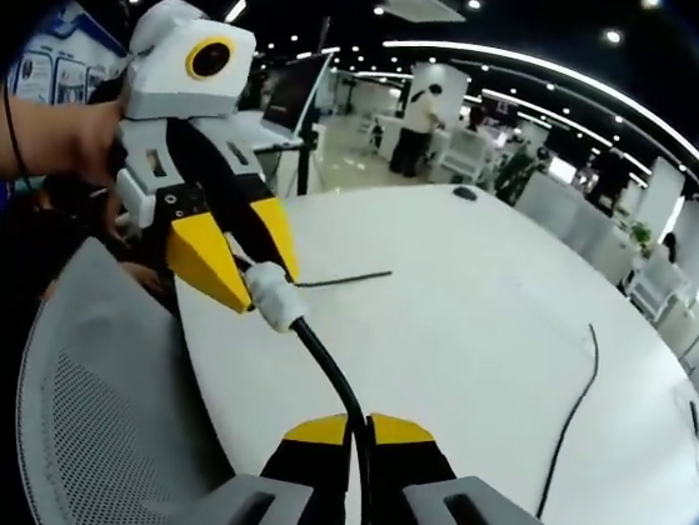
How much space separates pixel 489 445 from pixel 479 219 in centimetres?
70.2

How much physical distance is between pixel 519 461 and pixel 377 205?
0.647 m

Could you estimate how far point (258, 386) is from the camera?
254 millimetres

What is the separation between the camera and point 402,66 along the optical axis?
476.0cm

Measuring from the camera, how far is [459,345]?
342 mm

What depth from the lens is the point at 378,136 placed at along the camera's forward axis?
417.8cm

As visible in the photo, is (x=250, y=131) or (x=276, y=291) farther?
(x=250, y=131)

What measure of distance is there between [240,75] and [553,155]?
12.989ft

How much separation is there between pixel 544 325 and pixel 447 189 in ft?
2.308

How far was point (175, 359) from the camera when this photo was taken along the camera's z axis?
264mm

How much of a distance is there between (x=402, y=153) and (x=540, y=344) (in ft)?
12.015

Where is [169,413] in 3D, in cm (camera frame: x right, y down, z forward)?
(-19.0, 15.2, 19.4)

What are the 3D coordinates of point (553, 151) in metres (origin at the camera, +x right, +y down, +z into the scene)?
(2.730, -1.579, 2.556)

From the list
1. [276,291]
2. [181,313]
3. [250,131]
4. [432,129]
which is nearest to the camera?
[276,291]

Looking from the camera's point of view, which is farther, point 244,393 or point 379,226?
point 379,226

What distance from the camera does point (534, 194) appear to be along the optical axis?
3.111ft

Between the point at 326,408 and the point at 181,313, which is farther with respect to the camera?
the point at 181,313

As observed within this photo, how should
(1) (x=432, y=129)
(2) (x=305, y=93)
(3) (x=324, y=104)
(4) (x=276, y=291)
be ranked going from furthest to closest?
(3) (x=324, y=104)
(1) (x=432, y=129)
(2) (x=305, y=93)
(4) (x=276, y=291)

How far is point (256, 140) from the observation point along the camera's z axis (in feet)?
1.891

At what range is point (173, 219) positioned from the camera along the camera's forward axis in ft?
0.309

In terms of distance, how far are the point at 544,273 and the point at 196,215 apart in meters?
0.758

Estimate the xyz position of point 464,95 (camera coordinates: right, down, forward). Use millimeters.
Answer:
(2473, -3707, 4541)

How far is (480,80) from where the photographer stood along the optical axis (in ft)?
14.359
